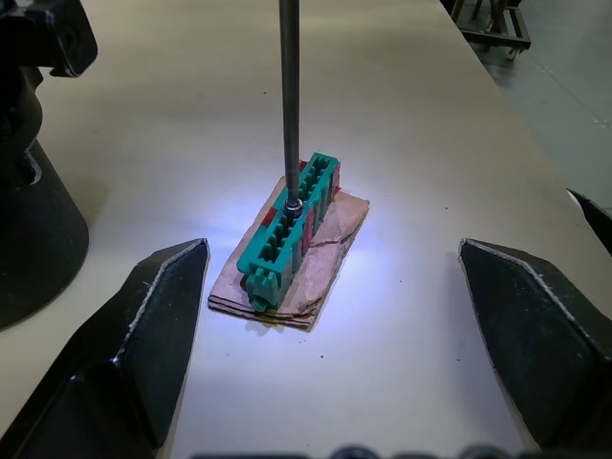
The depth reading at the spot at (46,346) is four inches.
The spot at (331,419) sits three inches from the camera.
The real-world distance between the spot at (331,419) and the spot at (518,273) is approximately two inches.
